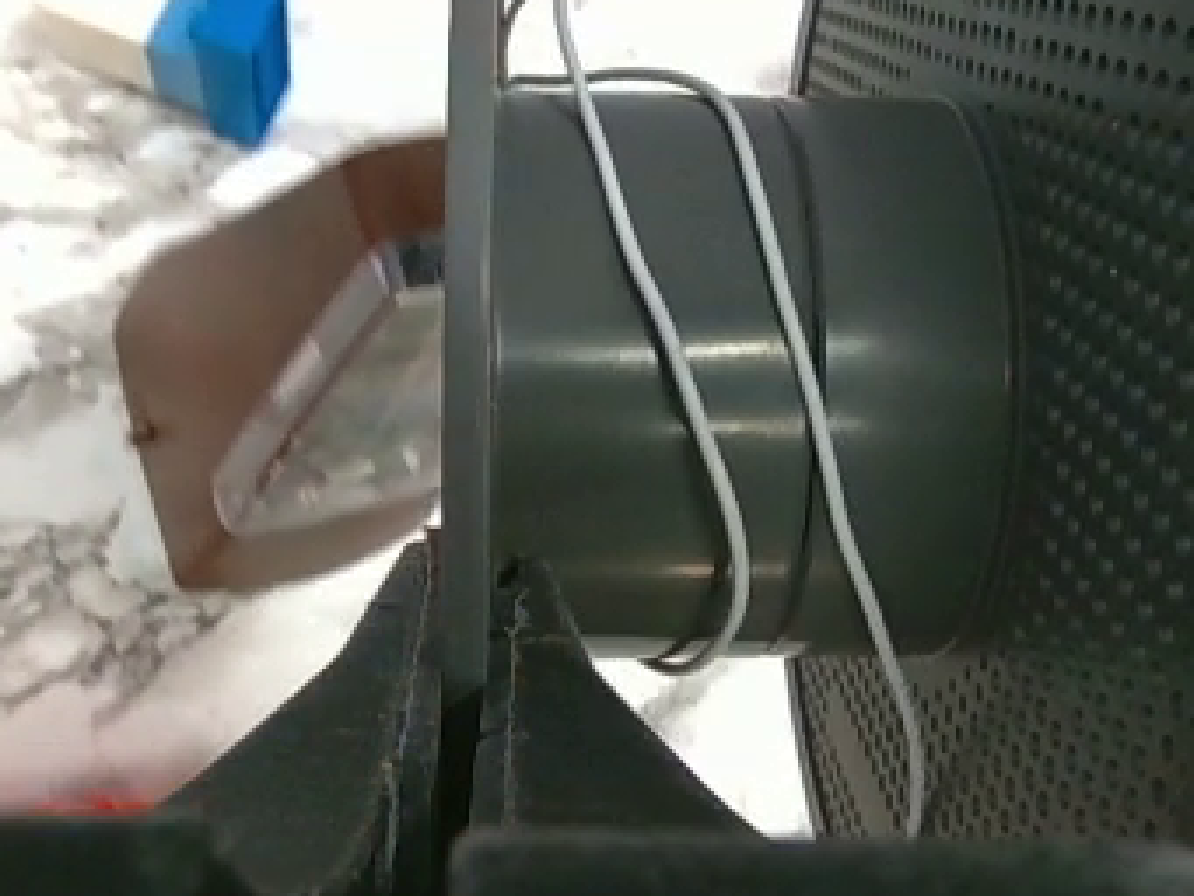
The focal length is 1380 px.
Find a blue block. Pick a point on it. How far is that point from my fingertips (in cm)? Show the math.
Where the fingertips would meet: at (483, 578), depth ~ 14.9 cm
Blue block: at (239, 36), depth ~ 44.7 cm
Ahead = object depth - fingertip depth = 44.7 - 14.9 = 29.8 cm
Right of the fingertips ~ -9.2 cm
Down from the fingertips ~ -13.9 cm
Straight-line distance = sqrt(ahead**2 + right**2 + down**2) = sqrt(29.8**2 + (-9.2)**2 + (-13.9)**2) = 34.1 cm
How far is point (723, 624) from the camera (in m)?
0.171
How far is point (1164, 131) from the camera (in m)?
0.130
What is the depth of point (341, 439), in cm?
38.0
